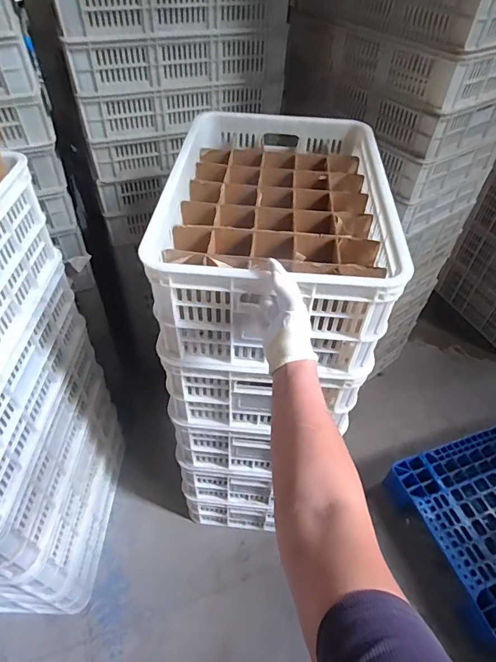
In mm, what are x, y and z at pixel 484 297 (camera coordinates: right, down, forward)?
(1198, -172, 2110)

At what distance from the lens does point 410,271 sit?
2.092ft

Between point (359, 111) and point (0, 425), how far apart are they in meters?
1.20

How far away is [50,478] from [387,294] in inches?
35.85

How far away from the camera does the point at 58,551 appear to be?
1107 millimetres

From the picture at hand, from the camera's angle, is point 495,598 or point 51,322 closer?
point 51,322

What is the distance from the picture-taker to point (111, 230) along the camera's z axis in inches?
54.12

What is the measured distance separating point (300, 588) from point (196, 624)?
4.004ft

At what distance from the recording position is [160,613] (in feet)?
4.33

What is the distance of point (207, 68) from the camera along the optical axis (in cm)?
114.6

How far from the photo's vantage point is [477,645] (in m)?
1.28

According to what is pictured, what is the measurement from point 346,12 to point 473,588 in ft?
5.55

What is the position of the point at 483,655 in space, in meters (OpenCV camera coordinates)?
(0.719, 0.989, 1.270)

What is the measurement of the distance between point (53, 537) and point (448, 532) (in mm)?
1205

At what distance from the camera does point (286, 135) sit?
108.8 cm

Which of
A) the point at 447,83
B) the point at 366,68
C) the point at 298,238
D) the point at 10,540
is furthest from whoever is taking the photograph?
the point at 366,68

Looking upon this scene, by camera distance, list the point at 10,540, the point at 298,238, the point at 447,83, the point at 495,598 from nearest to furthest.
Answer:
the point at 298,238
the point at 10,540
the point at 447,83
the point at 495,598

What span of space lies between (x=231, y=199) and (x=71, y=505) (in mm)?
940

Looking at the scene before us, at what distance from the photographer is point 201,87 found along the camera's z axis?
3.834 ft

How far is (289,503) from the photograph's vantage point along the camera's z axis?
0.40m

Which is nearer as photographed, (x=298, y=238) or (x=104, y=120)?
(x=298, y=238)

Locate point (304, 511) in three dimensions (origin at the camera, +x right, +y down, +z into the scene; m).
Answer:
(0.052, 0.166, 0.384)
